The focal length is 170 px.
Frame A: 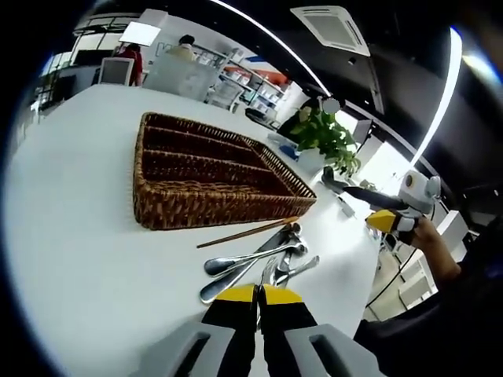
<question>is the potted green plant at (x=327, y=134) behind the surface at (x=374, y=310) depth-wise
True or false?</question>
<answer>False</answer>
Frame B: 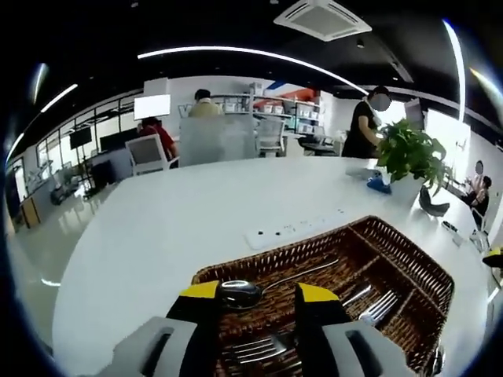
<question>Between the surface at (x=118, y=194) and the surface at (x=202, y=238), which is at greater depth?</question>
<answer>The surface at (x=118, y=194)</answer>
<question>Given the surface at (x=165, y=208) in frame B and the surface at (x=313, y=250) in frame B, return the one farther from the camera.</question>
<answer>The surface at (x=165, y=208) in frame B</answer>
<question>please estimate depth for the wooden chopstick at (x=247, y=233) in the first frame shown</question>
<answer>23 centimetres</answer>
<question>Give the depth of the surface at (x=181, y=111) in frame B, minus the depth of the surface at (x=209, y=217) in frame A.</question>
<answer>342 centimetres</answer>
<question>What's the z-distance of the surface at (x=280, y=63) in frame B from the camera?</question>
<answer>298 centimetres</answer>
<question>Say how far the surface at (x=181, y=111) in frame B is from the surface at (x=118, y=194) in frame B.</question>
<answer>431 centimetres</answer>
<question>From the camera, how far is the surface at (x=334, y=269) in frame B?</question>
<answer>23 centimetres</answer>
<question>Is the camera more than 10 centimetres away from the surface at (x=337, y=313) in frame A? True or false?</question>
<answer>True</answer>
